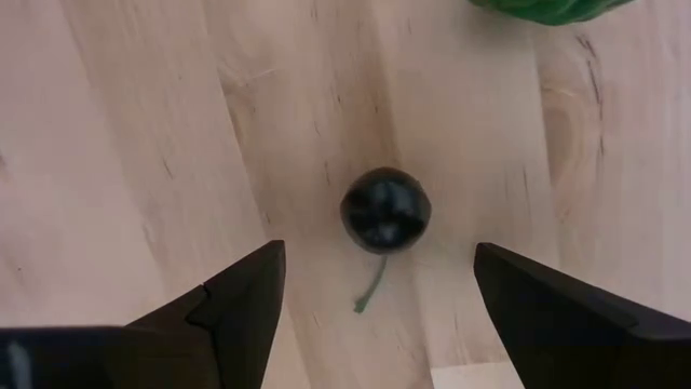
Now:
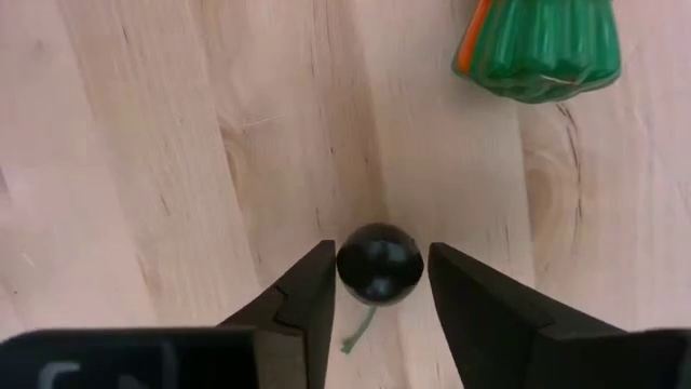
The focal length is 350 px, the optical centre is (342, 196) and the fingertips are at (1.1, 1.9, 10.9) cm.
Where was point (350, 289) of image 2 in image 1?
[357, 238]
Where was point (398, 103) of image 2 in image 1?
[407, 43]
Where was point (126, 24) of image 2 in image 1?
out of view
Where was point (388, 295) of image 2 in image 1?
[396, 242]
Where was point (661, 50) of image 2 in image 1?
out of view
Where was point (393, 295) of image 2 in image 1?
[401, 242]
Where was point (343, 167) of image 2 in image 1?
[350, 116]
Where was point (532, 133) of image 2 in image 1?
[550, 69]
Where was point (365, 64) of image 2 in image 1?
[371, 3]
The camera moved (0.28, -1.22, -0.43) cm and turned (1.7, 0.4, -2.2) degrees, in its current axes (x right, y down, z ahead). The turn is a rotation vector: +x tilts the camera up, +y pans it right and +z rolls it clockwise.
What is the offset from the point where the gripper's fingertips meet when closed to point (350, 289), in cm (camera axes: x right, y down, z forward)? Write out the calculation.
Same point in image 1: (357, 238)
Lens distortion: small
Without the rotation = (357, 238) rotated by (-1.7, -0.4, 2.2) degrees = (353, 249)
Shift in y = 249 - 289 = -40 px
Pixels from centre = 249 - 196 = 53 px
Depth = (focal length * move down - pixels from centre * move ahead) / shift = (350 * (-1.22) - 53 * (-0.43)) / (-40) = (-427 - (-22.79)) / (-40) = -404.21 / (-40) = 10.1 cm
Right of the camera = (x - centre x) * depth / focal length = (350 - 342) * 10.1 / 350 = 0.2 cm
Down from the camera = (y - centre y) * depth / focal length = (289 - 196) * 10.1 / 350 = 2.7 cm
Offset = (right, down, depth) - fingertips = (0.2, 2.7, 10.1) - (1.1, 1.9, 10.9) = (-0.9, 0.8, -0.8) cm
Between the fingers? yes
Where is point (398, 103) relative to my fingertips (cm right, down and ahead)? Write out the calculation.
Same point in image 1: (407, 43)
Lens distortion: small
Without the rotation = (407, 43) rotated by (-1.7, -0.4, 2.2) degrees = (409, 58)
Shift in y = 58 - 103 = -45 px
Pixels from centre = 58 - 196 = -138 px
Depth = (focal length * move down - pixels from centre * move ahead) / shift = (350 * (-1.22) - (-138) * (-0.43)) / (-45) = (-427 - 59.34) / (-45) = -486.34 / (-45) = 10.8 cm
Right of the camera = (x - centre x) * depth / focal length = (398 - 342) * 10.8 / 350 = 1.7 cm
Down from the camera = (y - centre y) * depth / focal length = (103 - 196) * 10.8 / 350 = -2.9 cm
Offset = (right, down, depth) - fingertips = (1.7, -2.9, 10.8) - (1.1, 1.9, 10.9) = (0.6, -4.8, -0.1) cm
Between the fingers? no
